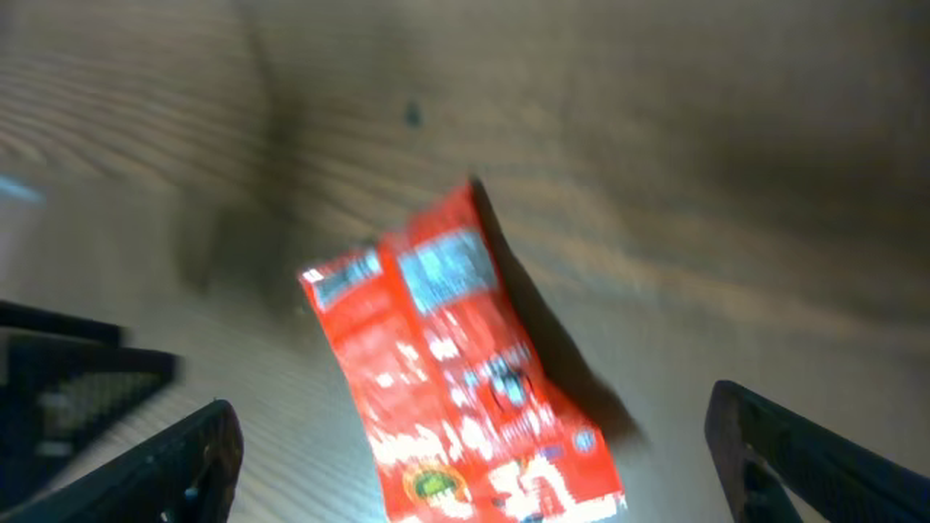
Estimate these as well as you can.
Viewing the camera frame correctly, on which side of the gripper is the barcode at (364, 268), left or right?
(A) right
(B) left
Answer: B
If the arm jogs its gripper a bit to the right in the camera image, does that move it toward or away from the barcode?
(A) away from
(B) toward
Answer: A
